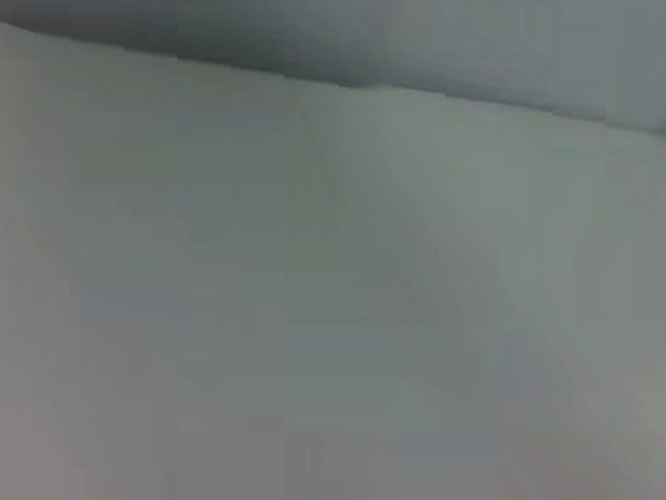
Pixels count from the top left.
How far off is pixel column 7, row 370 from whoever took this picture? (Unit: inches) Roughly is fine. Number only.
17

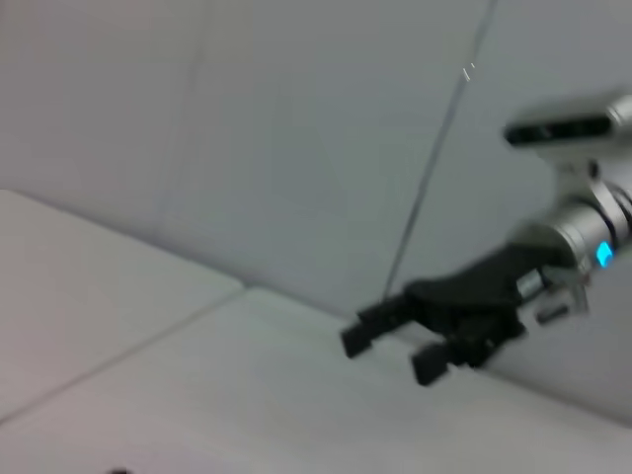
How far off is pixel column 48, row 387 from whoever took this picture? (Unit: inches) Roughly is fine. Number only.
21

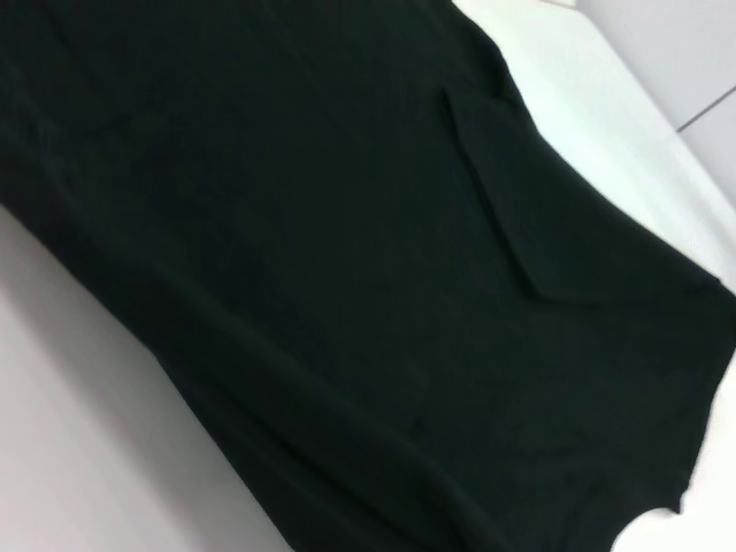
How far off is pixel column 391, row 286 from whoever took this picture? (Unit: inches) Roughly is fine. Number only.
13

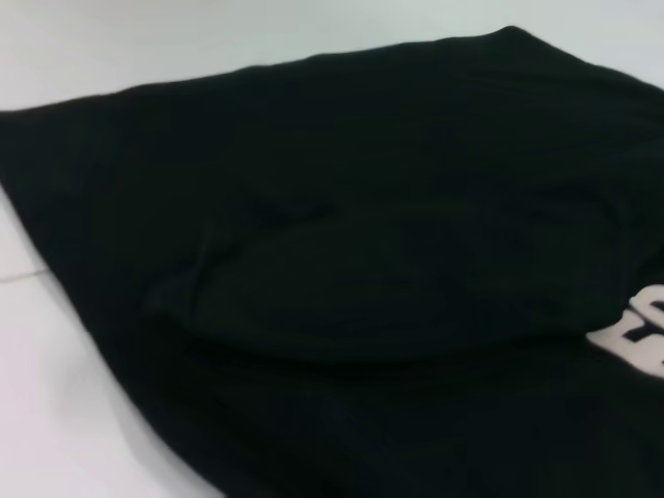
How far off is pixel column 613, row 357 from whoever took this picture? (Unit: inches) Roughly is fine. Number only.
11

